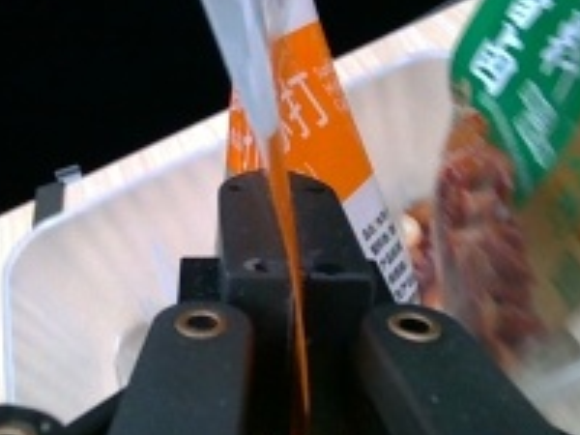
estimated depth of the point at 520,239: 0.220 m
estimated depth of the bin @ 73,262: 0.302 m
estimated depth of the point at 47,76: 0.892 m
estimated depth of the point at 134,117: 1.005 m
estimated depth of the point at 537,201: 0.214 m
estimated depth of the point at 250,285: 0.077 m
